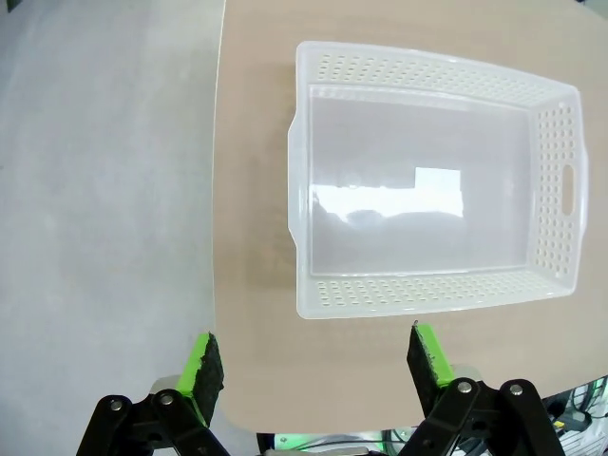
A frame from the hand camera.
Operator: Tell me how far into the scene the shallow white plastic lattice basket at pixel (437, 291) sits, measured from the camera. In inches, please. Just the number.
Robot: 11.6
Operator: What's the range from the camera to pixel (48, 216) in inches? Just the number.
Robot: 44.3
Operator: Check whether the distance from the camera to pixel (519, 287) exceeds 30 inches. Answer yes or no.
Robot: No.
